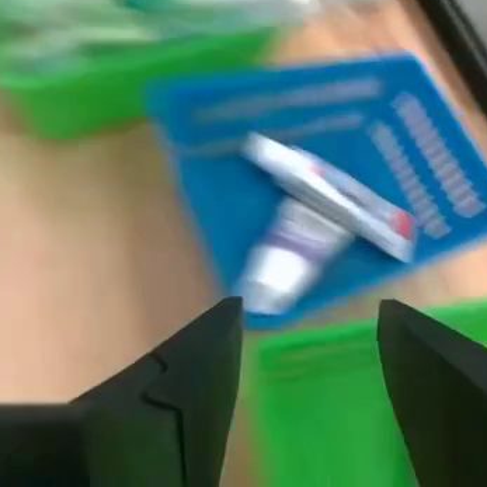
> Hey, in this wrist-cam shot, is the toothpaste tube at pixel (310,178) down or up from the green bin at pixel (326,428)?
up
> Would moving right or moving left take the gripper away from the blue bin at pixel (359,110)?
left
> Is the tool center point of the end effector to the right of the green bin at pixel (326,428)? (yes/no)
no
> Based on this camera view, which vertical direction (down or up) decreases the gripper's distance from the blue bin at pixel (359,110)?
up
